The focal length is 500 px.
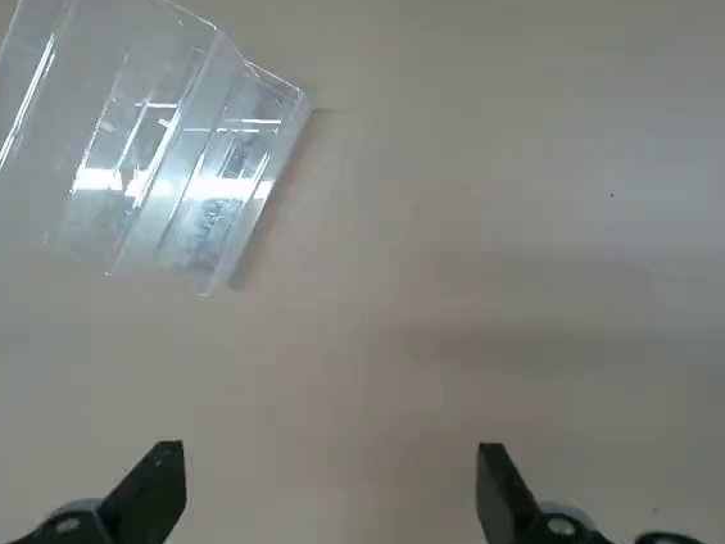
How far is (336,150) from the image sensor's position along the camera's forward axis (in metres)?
0.550

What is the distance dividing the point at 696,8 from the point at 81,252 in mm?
717

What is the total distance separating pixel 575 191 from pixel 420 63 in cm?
21.9

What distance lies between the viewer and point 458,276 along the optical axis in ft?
1.839

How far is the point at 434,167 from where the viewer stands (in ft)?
1.804

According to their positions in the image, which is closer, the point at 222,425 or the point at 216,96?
the point at 216,96

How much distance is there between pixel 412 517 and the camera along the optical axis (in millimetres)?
588

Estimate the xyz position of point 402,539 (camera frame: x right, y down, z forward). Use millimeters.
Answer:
(48, 325, 590)

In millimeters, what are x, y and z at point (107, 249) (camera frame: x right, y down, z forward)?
(-291, -25, 564)

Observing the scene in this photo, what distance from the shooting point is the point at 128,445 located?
0.589 meters

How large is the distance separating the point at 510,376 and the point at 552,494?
0.507 ft

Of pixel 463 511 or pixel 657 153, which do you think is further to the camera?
pixel 463 511

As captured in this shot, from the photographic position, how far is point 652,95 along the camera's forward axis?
1.763 ft

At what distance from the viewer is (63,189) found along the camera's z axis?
557mm

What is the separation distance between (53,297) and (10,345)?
8.1cm

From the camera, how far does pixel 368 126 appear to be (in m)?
0.547

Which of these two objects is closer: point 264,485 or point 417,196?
point 417,196

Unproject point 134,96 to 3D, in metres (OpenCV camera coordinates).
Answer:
(-0.249, -0.191, 0.545)

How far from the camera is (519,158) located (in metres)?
0.547

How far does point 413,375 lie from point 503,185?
0.773ft

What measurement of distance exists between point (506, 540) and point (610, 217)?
514 mm
